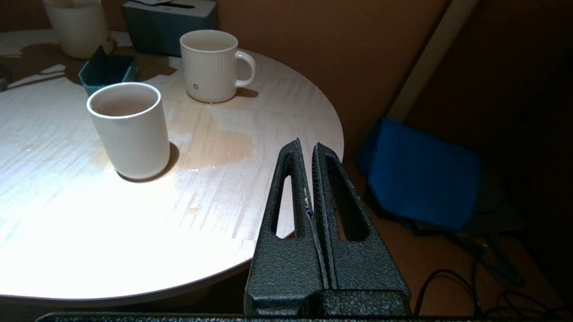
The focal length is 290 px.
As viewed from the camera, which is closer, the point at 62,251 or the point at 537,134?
the point at 62,251

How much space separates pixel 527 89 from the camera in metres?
0.691

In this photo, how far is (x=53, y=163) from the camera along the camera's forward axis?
373mm

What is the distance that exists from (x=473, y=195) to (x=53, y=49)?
1.025 metres

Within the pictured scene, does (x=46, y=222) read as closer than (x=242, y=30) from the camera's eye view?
Yes

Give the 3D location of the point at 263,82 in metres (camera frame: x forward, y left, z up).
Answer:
(0.596, 0.045, 0.163)

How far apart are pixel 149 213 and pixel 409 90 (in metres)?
0.718

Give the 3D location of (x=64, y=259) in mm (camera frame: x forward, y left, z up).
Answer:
(285, 221, -98)

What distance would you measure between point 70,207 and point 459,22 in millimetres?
808

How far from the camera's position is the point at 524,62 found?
2.131 feet

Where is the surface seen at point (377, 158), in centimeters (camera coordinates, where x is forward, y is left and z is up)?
(72.9, -23.4, 0.7)

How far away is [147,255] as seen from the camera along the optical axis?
0.298 meters

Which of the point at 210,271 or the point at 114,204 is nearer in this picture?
the point at 210,271

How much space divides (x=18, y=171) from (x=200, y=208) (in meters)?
0.236

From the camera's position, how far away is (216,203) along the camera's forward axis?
0.356m

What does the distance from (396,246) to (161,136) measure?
57.9 centimetres

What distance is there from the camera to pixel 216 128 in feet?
1.536

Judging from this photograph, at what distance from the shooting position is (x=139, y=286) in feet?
0.901

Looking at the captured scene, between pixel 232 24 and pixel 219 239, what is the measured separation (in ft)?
1.875

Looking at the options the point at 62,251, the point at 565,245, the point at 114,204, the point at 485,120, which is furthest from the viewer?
the point at 485,120

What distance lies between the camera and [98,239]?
0.305 meters

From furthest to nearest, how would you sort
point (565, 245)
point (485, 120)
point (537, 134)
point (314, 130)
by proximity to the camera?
1. point (485, 120)
2. point (537, 134)
3. point (565, 245)
4. point (314, 130)

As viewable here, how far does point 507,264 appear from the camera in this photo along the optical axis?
675 millimetres
